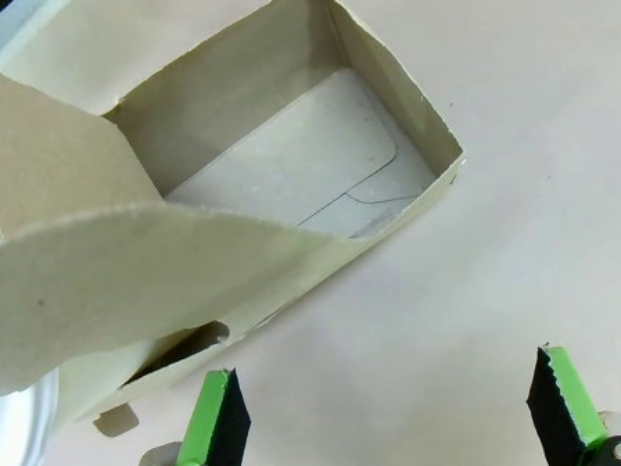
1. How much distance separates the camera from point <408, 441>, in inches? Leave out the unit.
8.9
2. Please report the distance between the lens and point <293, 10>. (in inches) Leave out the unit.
7.0
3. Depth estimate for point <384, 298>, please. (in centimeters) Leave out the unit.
23.6
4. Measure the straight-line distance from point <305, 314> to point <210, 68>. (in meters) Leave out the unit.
0.124
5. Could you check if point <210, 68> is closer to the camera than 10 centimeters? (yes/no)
no
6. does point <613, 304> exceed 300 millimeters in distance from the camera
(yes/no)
no
